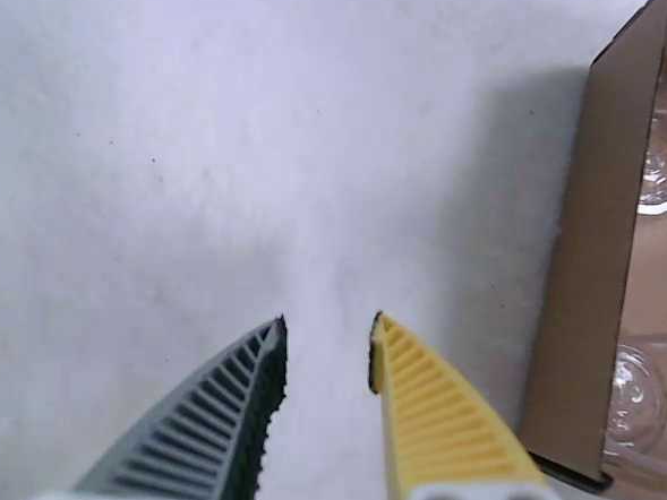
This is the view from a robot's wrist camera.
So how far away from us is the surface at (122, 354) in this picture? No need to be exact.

17 cm

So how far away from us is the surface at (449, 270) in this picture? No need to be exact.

18 cm

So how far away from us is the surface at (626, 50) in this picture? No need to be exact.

17 cm

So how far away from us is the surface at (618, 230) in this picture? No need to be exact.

14 cm

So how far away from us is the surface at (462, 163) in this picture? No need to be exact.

19 cm

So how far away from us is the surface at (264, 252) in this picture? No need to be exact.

18 cm

